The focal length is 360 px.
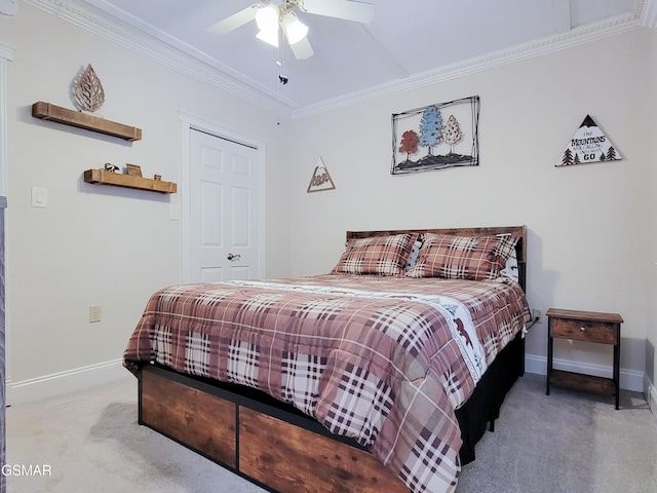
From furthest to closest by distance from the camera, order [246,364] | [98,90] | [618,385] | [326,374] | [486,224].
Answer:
[486,224], [98,90], [618,385], [246,364], [326,374]

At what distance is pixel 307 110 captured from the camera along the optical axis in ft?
13.3

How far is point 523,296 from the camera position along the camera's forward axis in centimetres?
253

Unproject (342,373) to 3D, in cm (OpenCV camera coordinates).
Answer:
(4, 39, 112)

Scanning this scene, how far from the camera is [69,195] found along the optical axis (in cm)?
237

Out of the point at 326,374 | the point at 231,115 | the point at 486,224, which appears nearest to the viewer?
the point at 326,374

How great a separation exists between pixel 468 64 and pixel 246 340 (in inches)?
114

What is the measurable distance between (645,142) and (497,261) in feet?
4.00

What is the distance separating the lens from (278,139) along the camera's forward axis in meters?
4.11

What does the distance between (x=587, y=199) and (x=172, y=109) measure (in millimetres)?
3264

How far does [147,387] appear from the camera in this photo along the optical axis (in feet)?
5.99

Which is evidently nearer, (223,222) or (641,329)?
(641,329)

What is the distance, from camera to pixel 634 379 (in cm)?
241

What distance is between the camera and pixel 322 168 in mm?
3955

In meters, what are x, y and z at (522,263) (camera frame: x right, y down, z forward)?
(1.46, 0.13, 2.75)

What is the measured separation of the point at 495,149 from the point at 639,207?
1.04 metres

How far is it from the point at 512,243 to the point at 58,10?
134 inches

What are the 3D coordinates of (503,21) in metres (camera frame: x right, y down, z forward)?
(1.22, -1.57, 2.54)

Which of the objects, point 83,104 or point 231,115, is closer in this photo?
point 83,104

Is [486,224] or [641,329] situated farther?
[486,224]

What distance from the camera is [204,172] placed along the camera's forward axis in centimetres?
329

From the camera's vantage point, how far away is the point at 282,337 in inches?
51.6

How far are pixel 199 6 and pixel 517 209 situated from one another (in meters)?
2.71
